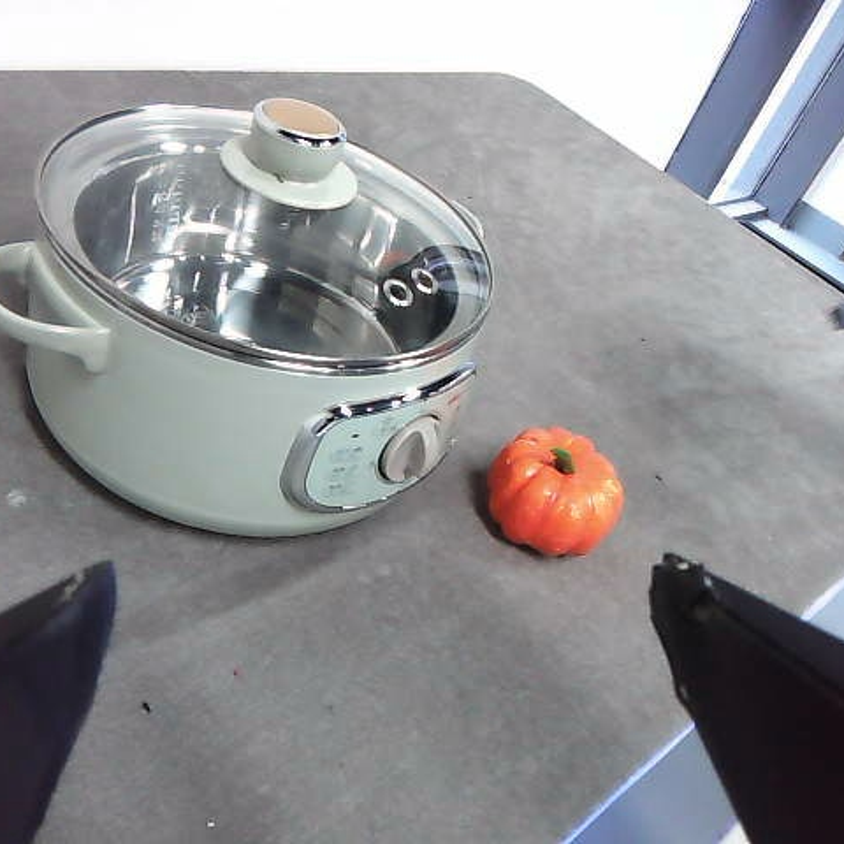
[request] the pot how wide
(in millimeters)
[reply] About 245 mm.
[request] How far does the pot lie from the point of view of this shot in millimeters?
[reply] About 360 mm.
